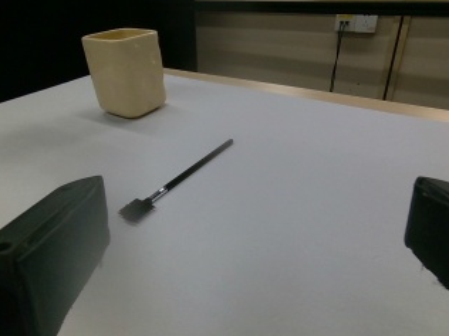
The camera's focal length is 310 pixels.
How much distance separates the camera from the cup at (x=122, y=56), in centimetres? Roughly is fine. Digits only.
39
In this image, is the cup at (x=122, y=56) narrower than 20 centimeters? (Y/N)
Y
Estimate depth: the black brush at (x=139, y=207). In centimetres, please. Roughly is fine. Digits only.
27
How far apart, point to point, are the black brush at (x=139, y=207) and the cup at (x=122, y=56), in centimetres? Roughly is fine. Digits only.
22
